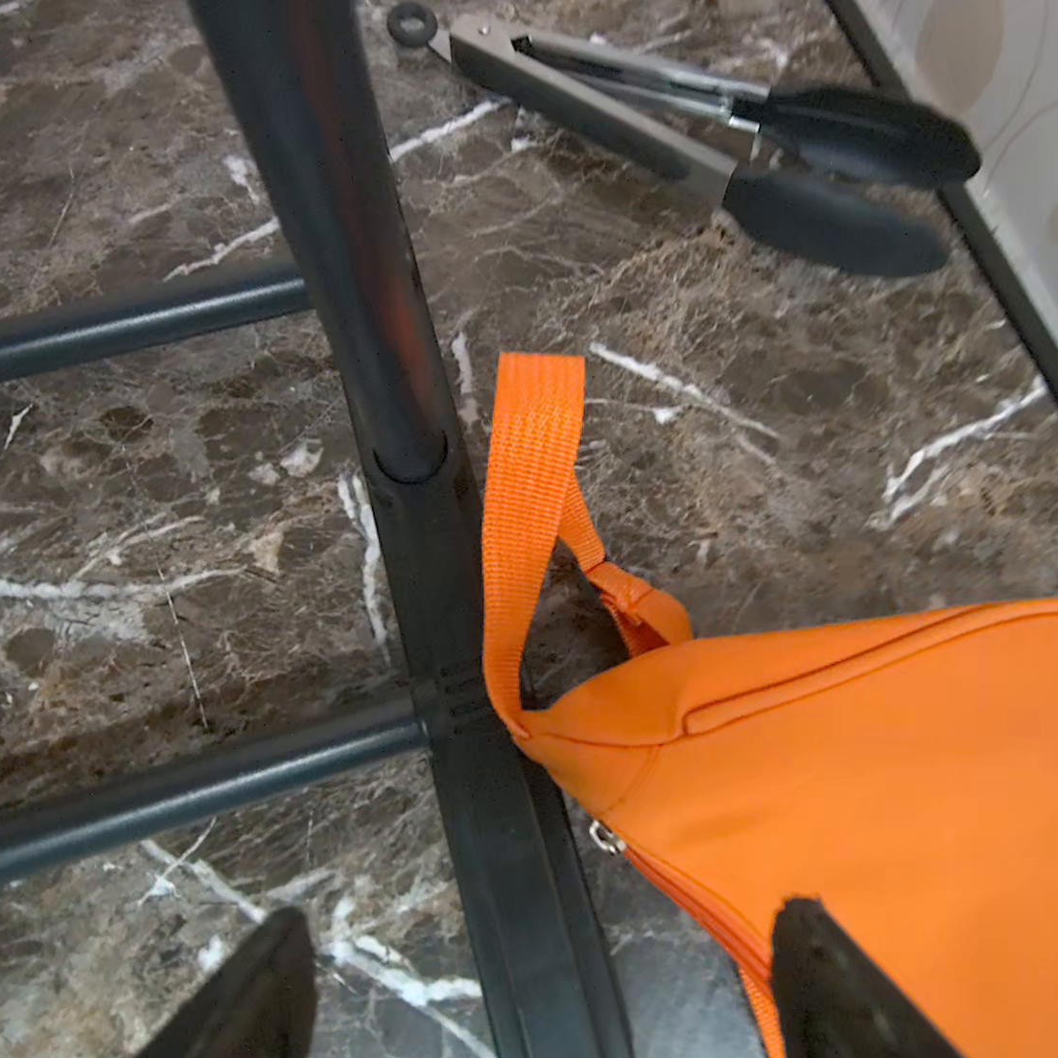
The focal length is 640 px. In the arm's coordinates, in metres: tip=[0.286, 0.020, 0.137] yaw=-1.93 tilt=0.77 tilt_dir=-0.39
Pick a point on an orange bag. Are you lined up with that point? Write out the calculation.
Orange bag: at (1043, 809)
Spot straight below the gripper: (537, 871)
Error right in the image ≈ 0.146 m
Error up in the image ≈ 0.016 m
Image right, in the arm's axes = (cos(yaw), sin(yaw)) = (cos(-1.93), sin(-1.93)) = (-0.352, -0.936)
Image up, in the arm's axes = (-sin(yaw), cos(yaw)) = (0.936, -0.352)
Move = error right × image right + error up × image up = 0.146 × (-0.352, -0.936) + 0.016 × (0.936, -0.352) = (-0.036, -0.142) m
Goal = tip + move = (0.286, 0.020) + (-0.036, -0.142) = (0.250, -0.122) m
Length of the move = √((-0.036)² + (-0.142)²) = 0.146 m
Lined up (within 0.02 m)? 0.146 ≥ 0.02, so no
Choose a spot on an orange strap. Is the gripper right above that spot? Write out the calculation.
Orange strap: at (538, 513)
Spot straight below the gripper: (537, 871)
Error right in the image ≈ -0.001 m
Error up in the image ≈ 0.090 m
Image right, in the arm's axes = (cos(yaw), sin(yaw)) = (cos(-1.93), sin(-1.93)) = (-0.352, -0.936)
Image up, in the arm's axes = (-sin(yaw), cos(yaw)) = (0.936, -0.352)
Move = error right × image right + error up × image up = -0.001 × (-0.352, -0.936) + 0.090 × (0.936, -0.352) = (0.085, -0.031) m
Goal = tip + move = (0.286, 0.020) + (0.085, -0.031) = (0.371, -0.011) m
Length of the move = √(0.085² + (-0.031)²) = 0.090 m
Lined up (within 0.02 m)? 0.090 ≥ 0.02, so no
